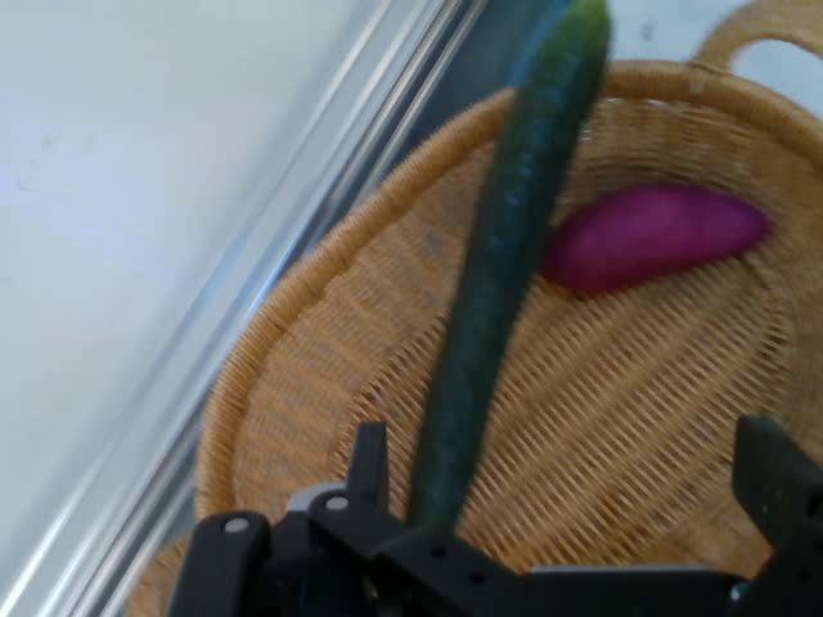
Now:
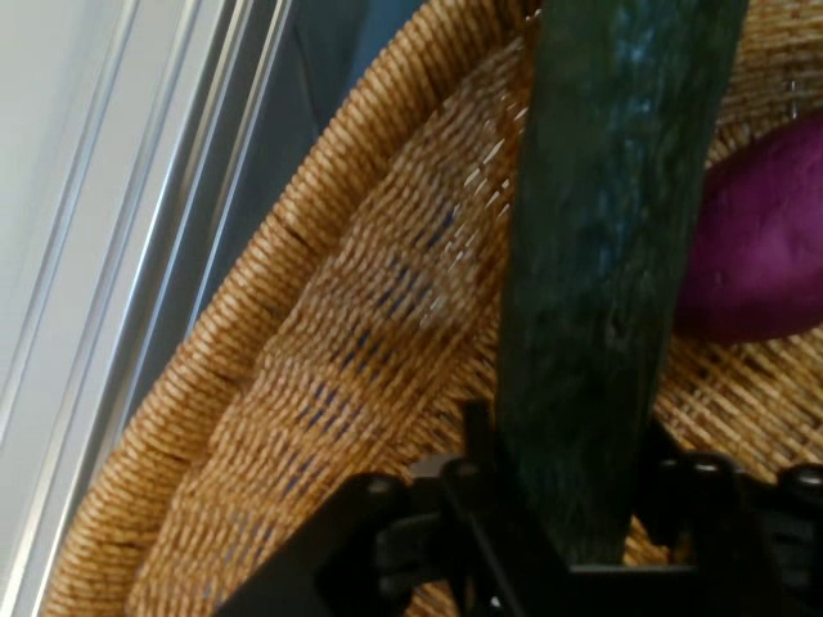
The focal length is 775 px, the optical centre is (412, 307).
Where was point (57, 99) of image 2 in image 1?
[277, 142]
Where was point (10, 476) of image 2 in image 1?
[199, 331]
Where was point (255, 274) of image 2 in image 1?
[367, 211]
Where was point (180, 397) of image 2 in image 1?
[320, 260]
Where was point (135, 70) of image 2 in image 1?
[323, 134]
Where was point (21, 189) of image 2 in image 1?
[245, 184]
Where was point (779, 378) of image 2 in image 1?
[604, 321]
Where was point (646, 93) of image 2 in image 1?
[531, 152]
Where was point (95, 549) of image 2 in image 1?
[265, 320]
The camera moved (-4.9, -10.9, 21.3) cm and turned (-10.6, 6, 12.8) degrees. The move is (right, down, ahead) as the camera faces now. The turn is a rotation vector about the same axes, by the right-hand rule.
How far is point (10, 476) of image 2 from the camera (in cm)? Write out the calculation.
In image 1: (199, 331)
Lens distortion: small
With the camera's turn undone = (199, 331) rotated by (10.6, -6, -12.8) degrees = (103, 244)
Disparity in y = 244 − 476 = -232 px
Pixels from centre = 244 − 307 = -63 px
Depth = (focal length × move down − pixels from centre × move ahead) / disparity = (775 × (-10.9) − (-63) × 21.3) / (-232) = (-8447.5 − (-1341.9)) / (-232) = -7105.6 / (-232) = 30.6 cm
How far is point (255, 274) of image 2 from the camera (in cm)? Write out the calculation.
In image 1: (367, 211)
Lens distortion: small
With the camera's turn undone = (367, 211) rotated by (10.6, -6, -12.8) degrees = (244, 82)
Disparity in y = 82 − 274 = -192 px
Pixels from centre = 82 − 307 = -225 px
Depth = (focal length × move down − pixels from centre × move ahead) / disparity = (775 × (-10.9) − (-225) × 21.3) / (-192) = (-8447.5 − (-4792.5)) / (-192) = -3655 / (-192) = 19.0 cm
